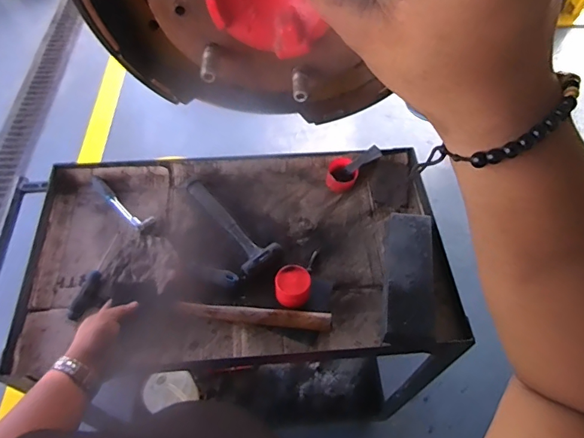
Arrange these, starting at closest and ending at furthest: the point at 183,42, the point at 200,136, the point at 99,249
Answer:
the point at 183,42 → the point at 99,249 → the point at 200,136

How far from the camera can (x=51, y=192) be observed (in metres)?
0.941

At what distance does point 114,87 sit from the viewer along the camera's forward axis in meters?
2.364

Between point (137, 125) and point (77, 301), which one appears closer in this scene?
point (77, 301)

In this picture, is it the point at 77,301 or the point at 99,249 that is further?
the point at 99,249

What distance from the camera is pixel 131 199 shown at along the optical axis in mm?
955

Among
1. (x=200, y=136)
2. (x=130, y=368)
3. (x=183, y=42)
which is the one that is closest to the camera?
(x=183, y=42)

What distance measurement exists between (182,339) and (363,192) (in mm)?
490

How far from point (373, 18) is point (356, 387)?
144.7 centimetres

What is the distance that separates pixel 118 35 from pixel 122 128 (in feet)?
7.218

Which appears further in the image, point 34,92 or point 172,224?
point 34,92

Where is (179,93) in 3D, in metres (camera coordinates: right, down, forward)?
(-0.100, -0.111, 0.388)

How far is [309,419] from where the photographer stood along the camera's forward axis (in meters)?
1.449

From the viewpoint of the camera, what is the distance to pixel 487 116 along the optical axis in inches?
7.63

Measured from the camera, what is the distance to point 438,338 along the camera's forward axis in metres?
0.741

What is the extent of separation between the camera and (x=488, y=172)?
213 mm

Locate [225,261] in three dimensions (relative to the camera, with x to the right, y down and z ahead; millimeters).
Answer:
(-132, 85, 871)

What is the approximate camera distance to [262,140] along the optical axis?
226.0cm

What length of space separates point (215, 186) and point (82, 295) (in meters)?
0.341

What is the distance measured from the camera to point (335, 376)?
148.0 cm

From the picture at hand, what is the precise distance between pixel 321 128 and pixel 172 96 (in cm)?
176.4

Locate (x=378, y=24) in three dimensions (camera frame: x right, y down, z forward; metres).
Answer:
(0.035, -0.079, 0.178)

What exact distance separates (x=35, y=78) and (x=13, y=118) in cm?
28.9
